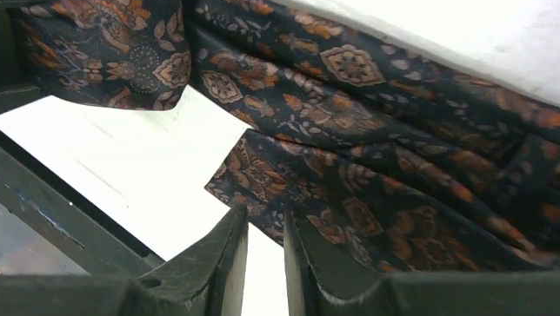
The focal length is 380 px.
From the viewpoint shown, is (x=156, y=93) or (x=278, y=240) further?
(x=278, y=240)

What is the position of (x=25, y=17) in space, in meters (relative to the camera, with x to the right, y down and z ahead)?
(-0.081, -0.045, 0.118)

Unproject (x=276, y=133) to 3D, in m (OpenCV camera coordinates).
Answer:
(-0.001, -0.010, 0.153)

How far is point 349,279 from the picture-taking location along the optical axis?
0.253 feet

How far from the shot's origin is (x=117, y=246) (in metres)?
0.336

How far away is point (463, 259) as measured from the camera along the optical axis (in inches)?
5.07

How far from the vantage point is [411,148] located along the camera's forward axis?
0.422ft

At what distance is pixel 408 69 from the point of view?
117 millimetres

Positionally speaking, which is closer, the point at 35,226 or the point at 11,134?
the point at 11,134

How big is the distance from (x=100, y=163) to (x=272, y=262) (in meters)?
0.137

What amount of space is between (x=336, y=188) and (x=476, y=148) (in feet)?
0.170

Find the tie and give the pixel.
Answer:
(359,133)

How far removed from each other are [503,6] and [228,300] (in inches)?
4.08

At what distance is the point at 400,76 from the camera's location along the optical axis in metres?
0.119

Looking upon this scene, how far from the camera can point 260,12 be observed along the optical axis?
12.9 centimetres

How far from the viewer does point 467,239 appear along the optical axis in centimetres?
12.5

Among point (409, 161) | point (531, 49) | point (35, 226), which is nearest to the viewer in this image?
point (531, 49)

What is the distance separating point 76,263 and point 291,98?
399 mm
